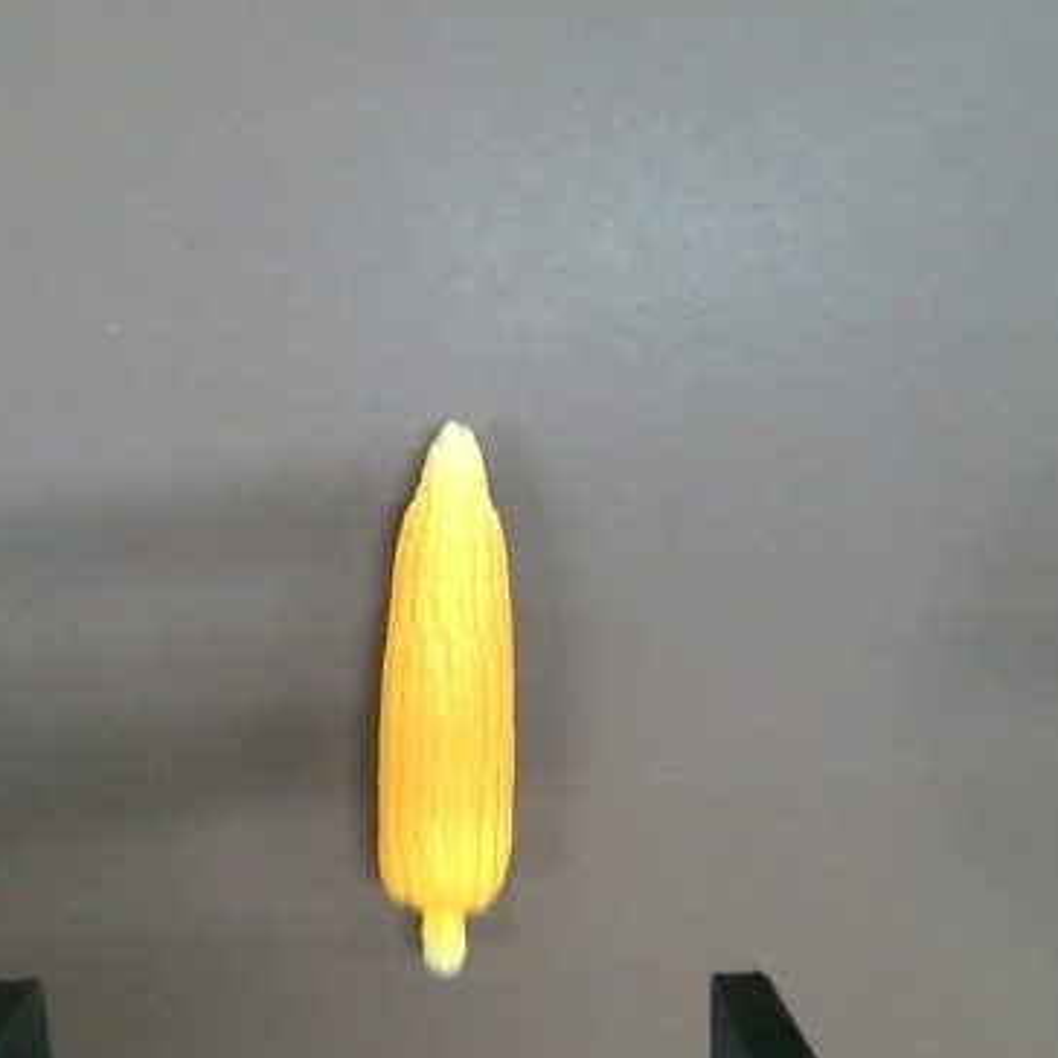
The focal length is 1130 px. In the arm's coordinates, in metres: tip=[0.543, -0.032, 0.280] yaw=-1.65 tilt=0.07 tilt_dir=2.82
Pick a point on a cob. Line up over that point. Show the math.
Cob: pixel (446, 696)
Going straight down, the gripper lands at: (431, 630)
Offset right in the picture ≈ 0.005 m
Offset up in the picture ≈ -0.023 m
Picture right, in the arm's axes = (cos(yaw), sin(yaw)) = (cos(-1.65), sin(-1.65)) = (-0.079, -0.997)
Picture up, in the arm's axes = (-sin(yaw), cos(yaw)) = (0.997, -0.079)
Move = offset right * picture right + offset up * picture up = 0.005 * (-0.079, -0.997) + (-0.023) * (0.997, -0.079) = (-0.023, -0.003) m
Target = tip + move = (0.543, -0.032) + (-0.023, -0.003) = (0.520, -0.035) m
Length of the move = sqrt((-0.023)^2 + (-0.003)^2) = 0.023 m
Lined up before moving (within 0.02 m)? 0.023 >= 0.02, so no
